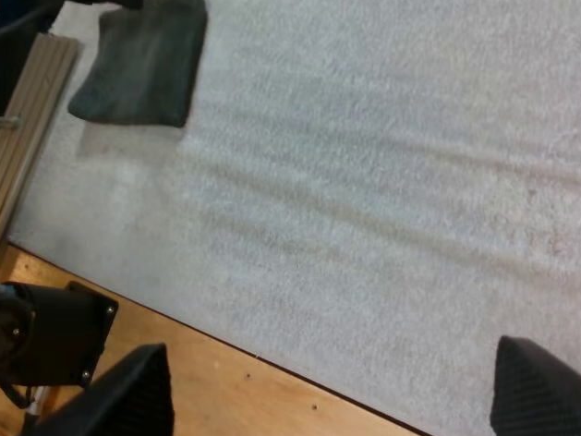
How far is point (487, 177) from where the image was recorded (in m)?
0.43

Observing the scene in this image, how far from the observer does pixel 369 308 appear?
45.9cm

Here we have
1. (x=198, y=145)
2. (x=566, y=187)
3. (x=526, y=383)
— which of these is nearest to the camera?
(x=526, y=383)

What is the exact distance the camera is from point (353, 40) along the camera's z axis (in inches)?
20.46

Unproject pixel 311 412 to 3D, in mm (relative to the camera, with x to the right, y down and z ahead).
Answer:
(17, 159, 457)

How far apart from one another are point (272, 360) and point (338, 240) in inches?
4.71

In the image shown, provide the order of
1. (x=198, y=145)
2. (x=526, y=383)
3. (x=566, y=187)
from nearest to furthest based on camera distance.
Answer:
1. (x=526, y=383)
2. (x=566, y=187)
3. (x=198, y=145)

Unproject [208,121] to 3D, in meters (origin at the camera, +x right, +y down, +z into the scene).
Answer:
(-0.086, -0.101, 0.595)

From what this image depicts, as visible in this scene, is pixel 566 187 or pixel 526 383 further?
pixel 566 187

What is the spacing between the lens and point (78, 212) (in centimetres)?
66.2

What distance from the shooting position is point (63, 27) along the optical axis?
0.77 metres

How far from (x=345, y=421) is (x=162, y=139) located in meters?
0.36

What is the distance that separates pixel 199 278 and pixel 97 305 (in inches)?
4.99

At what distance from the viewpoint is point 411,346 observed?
436mm

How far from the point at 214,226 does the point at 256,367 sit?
0.476 feet

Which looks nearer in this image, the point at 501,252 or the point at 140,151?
the point at 501,252

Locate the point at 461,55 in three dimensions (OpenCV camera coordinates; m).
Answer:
(0.137, -0.130, 0.456)

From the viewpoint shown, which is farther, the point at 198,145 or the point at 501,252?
the point at 198,145

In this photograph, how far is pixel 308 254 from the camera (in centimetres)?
49.7

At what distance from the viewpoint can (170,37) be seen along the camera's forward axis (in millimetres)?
641

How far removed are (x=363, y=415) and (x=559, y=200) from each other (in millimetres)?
217

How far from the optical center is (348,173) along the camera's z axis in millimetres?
494

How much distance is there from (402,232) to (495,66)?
14.7cm
